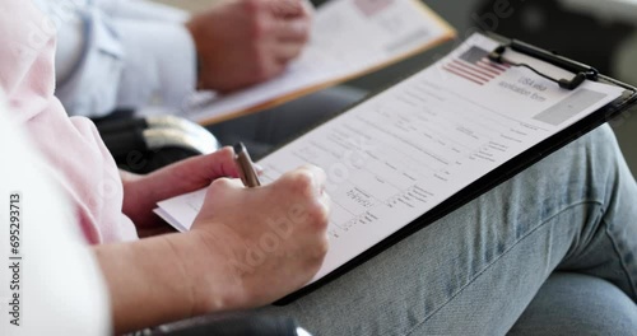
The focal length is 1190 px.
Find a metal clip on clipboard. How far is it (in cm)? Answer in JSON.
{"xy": [548, 59], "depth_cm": 82.7}
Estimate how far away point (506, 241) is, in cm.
75.4
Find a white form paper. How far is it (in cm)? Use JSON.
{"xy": [423, 141], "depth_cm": 79.3}
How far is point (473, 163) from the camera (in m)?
0.750
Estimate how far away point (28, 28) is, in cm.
68.6
